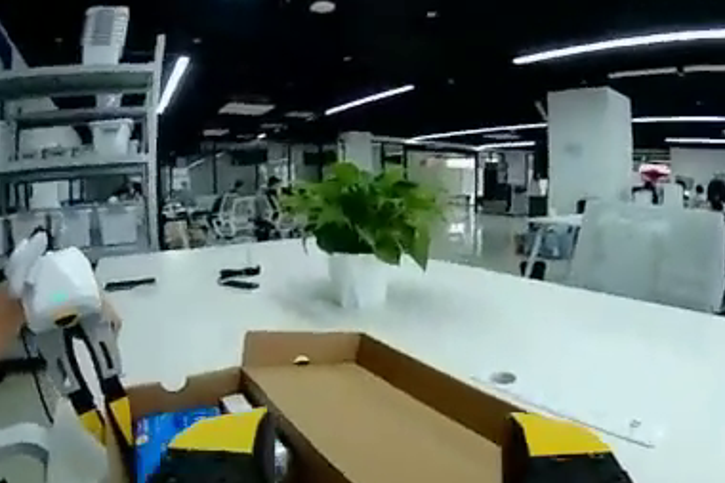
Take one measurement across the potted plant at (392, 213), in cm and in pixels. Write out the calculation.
Physical size ~ 27.6 cm
Edges: (325, 251), (434, 191)
Size in the image = sqrt((434 - 325)**2 + (251 - 191)**2) = 124 px
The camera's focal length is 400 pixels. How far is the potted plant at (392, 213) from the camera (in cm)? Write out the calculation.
Distance from the camera = focal length * physical size / size in the image = 400 * 27.6 / 124 = 89.0 cm
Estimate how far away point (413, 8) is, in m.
3.21
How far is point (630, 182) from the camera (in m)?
4.90
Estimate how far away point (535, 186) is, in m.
5.17
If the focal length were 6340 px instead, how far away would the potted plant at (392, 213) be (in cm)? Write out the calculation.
Distance from the camera = focal length * physical size / size in the image = 6340 * 27.6 / 124 = 1411.2 cm
